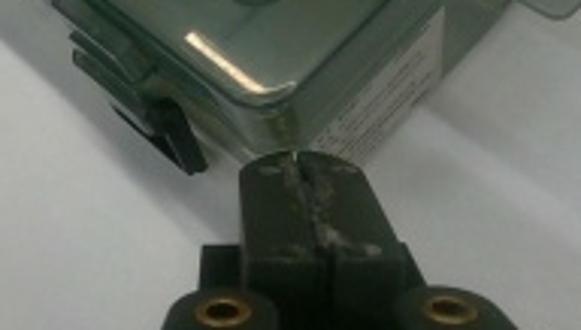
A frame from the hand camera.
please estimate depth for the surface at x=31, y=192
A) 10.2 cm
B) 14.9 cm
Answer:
B
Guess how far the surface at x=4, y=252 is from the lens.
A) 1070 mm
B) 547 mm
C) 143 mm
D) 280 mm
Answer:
C
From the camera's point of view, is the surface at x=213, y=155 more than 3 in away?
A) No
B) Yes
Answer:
B
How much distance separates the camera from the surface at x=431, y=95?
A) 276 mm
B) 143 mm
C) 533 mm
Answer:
B
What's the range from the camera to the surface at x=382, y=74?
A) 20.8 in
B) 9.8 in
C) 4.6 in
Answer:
C
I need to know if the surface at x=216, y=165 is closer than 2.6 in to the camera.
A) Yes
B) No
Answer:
B
